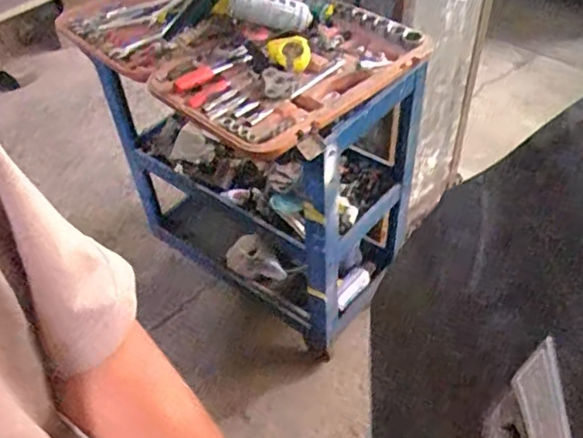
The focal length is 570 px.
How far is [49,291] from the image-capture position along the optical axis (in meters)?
0.326

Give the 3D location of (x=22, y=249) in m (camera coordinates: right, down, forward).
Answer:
(-0.146, 0.017, 0.312)

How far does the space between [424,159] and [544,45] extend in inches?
41.55

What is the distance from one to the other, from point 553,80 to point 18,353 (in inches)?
99.40

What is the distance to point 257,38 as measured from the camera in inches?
45.47

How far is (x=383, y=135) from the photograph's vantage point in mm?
1435

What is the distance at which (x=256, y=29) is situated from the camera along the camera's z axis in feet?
3.813

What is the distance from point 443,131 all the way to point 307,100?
32.93 inches

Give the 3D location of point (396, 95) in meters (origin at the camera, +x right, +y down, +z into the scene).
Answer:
(0.219, -0.257, 1.198)

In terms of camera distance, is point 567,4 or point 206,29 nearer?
point 206,29

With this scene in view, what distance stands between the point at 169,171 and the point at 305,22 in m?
0.554

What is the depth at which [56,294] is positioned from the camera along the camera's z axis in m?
0.328

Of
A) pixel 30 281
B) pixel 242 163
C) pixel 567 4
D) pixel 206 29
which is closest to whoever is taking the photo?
pixel 30 281

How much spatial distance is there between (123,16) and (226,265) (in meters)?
0.714

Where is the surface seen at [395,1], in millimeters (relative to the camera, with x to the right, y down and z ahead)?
(227, -476, 1255)

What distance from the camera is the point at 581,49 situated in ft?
7.871

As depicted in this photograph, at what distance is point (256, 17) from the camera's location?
116.3 cm

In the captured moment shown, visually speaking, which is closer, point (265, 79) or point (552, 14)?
point (265, 79)

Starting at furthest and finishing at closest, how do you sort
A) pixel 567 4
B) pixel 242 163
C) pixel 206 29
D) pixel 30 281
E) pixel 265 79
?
pixel 567 4 → pixel 242 163 → pixel 206 29 → pixel 265 79 → pixel 30 281

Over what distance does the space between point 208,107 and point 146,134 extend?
1.915ft

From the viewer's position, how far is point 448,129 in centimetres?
175.5

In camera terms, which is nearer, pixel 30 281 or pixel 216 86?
pixel 30 281

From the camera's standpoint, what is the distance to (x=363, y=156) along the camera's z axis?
1.425m
